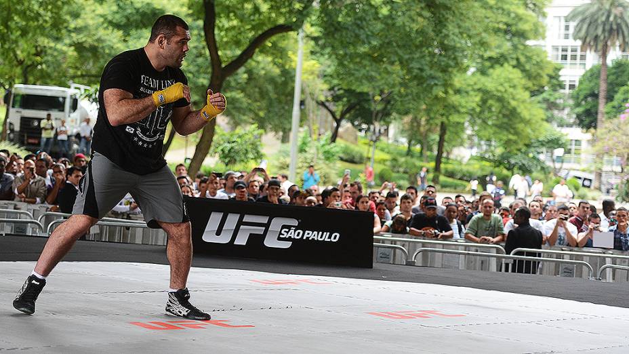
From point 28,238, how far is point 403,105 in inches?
666

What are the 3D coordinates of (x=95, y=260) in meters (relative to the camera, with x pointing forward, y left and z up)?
(11.66, 2.50, -0.94)

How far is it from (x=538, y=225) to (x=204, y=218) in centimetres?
555

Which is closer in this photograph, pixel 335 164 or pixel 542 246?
pixel 542 246

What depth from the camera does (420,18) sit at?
2759 centimetres

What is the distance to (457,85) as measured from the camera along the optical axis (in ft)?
147

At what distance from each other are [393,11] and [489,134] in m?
36.1

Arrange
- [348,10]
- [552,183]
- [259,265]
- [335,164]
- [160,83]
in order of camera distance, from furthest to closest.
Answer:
[552,183]
[335,164]
[348,10]
[259,265]
[160,83]

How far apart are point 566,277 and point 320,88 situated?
5115 cm

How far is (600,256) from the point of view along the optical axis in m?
13.9

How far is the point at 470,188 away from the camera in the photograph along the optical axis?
64.8 meters

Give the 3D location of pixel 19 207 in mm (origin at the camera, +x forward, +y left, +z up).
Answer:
(16125, 4637, -475)

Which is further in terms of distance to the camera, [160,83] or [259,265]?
[259,265]

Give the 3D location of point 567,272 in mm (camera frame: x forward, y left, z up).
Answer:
(13852, -3424, -1288)

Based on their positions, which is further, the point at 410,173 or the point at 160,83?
the point at 410,173

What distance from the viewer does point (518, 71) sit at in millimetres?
62000

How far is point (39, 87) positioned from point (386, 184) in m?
20.5

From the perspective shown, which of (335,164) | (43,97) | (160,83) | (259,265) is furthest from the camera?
(335,164)

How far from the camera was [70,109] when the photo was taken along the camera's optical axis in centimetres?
4181

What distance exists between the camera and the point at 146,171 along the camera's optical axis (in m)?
6.75

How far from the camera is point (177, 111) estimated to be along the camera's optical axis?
277 inches

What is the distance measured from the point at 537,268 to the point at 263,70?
138 ft

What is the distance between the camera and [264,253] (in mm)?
13406
